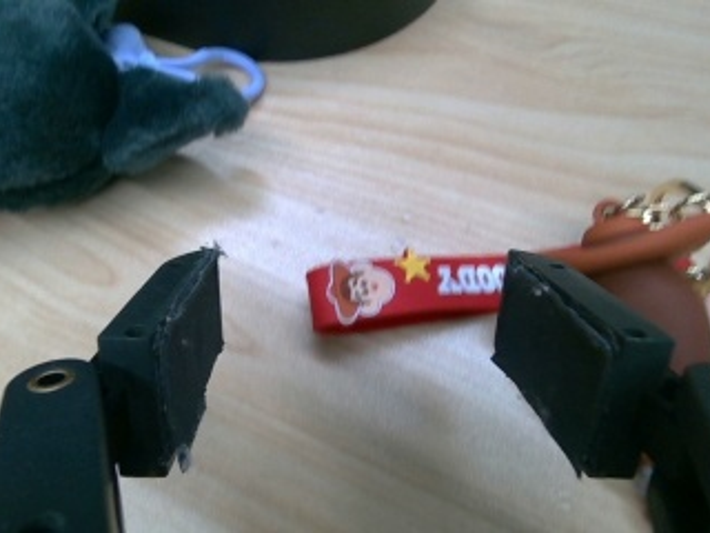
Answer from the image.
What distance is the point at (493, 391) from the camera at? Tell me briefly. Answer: 0.130 meters from the camera.
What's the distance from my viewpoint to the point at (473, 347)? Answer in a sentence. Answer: The depth is 0.135 meters.
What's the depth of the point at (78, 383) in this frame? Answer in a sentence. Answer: It's about 0.062 meters away.
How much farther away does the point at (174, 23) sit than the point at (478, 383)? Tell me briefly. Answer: 0.043 meters behind.
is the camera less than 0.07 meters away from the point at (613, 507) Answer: Nope
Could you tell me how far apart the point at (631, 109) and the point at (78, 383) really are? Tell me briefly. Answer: Roughly 0.191 meters in a straight line.
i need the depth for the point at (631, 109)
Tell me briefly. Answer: Roughly 0.177 meters from the viewpoint.
